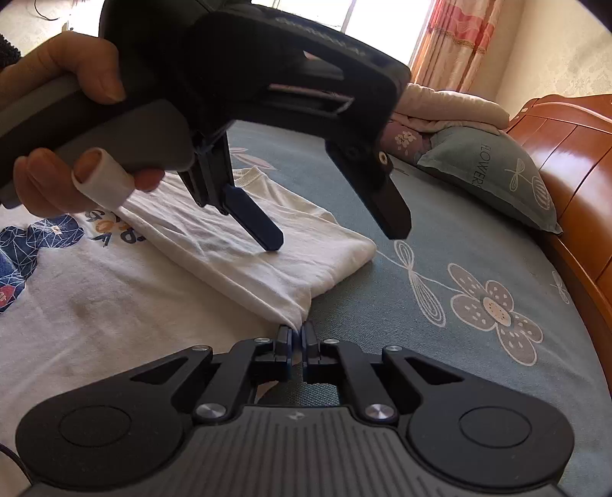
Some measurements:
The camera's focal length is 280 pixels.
The depth at the surface at (x=417, y=35) is 167 cm.
The distance separating the bundled blanket at (x=448, y=107) and the teal pillow at (x=497, y=176) is roughly 26 cm.
The estimated depth of the bundled blanket at (x=448, y=107) from the camera is 65 cm.
From the viewpoint of this photo, the teal pillow at (x=497, y=176) is 55 cm away.
From where the picture was taken, the surface at (x=166, y=150) is about 11 cm away.
Going straight from the surface at (x=324, y=167) to the surface at (x=417, y=35) covers 235 cm.
